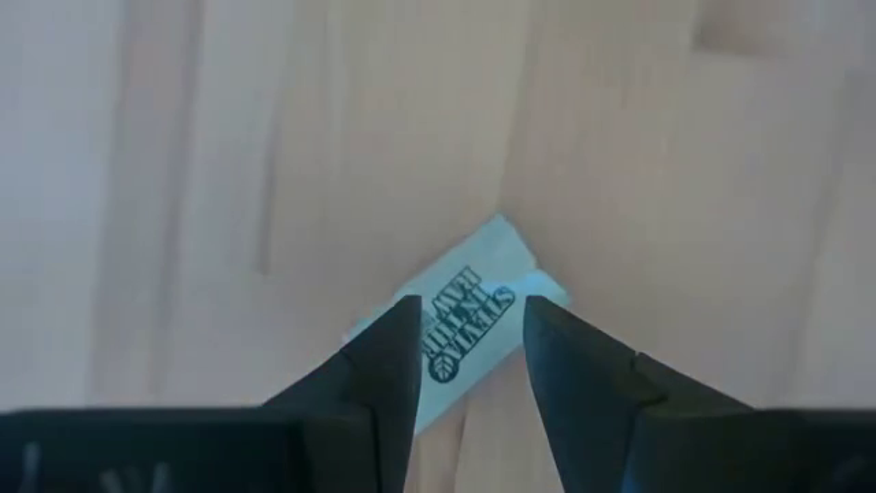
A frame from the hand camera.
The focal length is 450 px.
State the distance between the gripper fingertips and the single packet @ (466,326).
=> 1.9 cm
